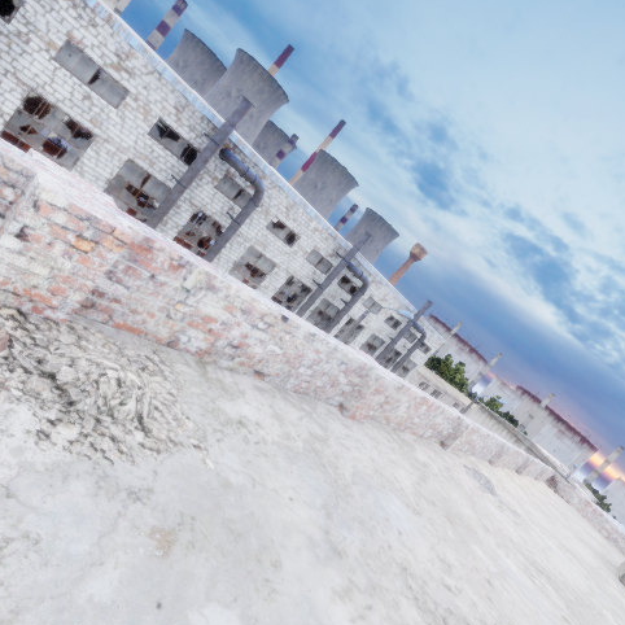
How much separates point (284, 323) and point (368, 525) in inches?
81.8

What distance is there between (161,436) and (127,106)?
21167 mm

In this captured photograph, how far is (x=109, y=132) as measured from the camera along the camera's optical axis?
64.6ft

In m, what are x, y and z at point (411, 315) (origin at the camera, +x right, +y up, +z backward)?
(5.28, -0.17, -21.92)

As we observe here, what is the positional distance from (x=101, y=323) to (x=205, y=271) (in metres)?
0.90

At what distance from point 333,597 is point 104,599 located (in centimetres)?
149

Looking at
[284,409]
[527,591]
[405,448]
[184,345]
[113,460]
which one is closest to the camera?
[113,460]

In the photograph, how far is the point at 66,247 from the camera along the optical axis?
2657mm

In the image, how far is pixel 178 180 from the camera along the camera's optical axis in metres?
21.7

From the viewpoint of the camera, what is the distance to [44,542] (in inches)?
65.4

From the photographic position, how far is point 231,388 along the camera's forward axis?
4.03 metres

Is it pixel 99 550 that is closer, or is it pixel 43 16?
pixel 99 550

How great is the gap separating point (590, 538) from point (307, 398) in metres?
16.5

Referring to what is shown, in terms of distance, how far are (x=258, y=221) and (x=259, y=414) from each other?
78.4ft

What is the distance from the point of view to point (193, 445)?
2850 mm

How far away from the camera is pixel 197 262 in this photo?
11.6 feet

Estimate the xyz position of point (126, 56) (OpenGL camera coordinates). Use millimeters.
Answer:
(-8185, 11289, -18362)

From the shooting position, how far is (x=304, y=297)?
3314 cm

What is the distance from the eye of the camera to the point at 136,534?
1978 mm

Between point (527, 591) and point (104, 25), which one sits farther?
point (104, 25)

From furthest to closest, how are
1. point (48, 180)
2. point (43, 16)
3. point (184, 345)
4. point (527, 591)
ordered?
point (43, 16), point (527, 591), point (184, 345), point (48, 180)

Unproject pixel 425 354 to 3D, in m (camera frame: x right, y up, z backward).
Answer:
(13.67, -5.05, -49.63)

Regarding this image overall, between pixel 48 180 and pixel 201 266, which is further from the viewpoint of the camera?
pixel 201 266
